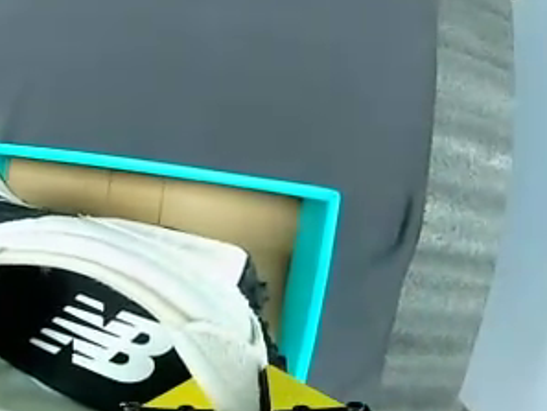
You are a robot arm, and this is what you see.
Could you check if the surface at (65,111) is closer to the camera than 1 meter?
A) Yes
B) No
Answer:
A
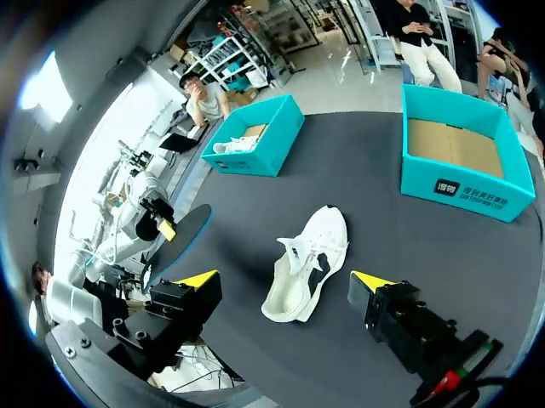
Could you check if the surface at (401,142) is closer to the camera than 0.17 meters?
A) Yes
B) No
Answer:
B
